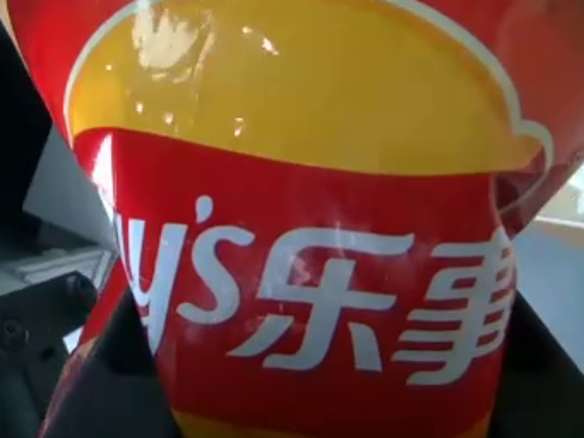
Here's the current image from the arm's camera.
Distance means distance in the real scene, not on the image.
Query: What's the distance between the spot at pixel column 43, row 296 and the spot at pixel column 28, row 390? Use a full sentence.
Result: Going straight from the spot at pixel column 43, row 296 to the spot at pixel column 28, row 390 covers 36 mm.
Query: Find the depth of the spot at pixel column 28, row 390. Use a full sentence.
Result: By my estimate, the spot at pixel column 28, row 390 is 192 mm from the camera.
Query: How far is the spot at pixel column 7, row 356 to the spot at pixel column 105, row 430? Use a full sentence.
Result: The actual distance between the spot at pixel column 7, row 356 and the spot at pixel column 105, row 430 is close to 140 mm.
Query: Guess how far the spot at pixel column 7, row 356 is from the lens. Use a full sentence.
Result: Measured from the camera, the spot at pixel column 7, row 356 is 188 mm away.
